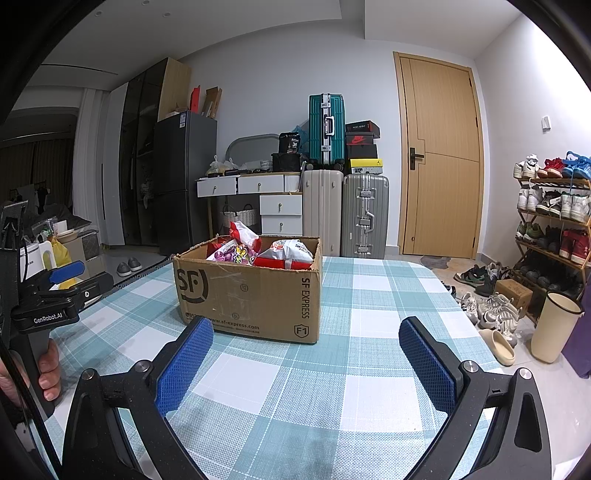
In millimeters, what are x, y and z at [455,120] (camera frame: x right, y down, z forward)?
(1715, -1534, 1820)

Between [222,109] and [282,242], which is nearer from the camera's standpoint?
[282,242]

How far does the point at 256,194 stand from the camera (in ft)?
6.990

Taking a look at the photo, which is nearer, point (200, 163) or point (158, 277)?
point (158, 277)

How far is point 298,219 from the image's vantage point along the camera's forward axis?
6.895ft

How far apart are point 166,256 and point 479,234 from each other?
3.746m

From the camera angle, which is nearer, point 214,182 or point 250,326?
point 250,326

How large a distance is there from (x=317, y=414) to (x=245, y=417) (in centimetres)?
7.4

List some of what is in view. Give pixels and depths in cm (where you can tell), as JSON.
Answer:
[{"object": "teal checked tablecloth", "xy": [369, 303], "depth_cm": 41.9}, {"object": "cream bin", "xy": [554, 329]}, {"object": "shoe rack", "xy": [554, 222]}, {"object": "brown cardboard box", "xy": [251, 292], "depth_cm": 28.7}]

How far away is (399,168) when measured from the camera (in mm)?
2130

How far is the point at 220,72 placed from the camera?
205.3cm

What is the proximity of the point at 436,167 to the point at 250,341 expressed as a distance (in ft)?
8.319

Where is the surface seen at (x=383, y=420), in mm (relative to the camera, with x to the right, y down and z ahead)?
(78, 166, 172)

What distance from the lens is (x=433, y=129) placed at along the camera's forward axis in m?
1.924

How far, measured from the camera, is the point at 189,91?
83.69 inches

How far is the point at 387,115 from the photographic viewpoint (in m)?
1.988

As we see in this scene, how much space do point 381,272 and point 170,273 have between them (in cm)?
57.0

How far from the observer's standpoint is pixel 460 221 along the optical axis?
6.950 feet
